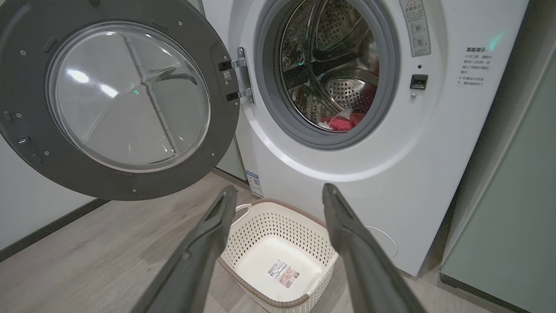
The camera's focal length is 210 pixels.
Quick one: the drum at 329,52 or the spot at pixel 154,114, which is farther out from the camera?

Probably the drum at 329,52.

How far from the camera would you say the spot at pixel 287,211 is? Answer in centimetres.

It's roughly 61.1cm from the lens.

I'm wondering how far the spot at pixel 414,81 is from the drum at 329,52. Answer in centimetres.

Roughly 42.5cm.

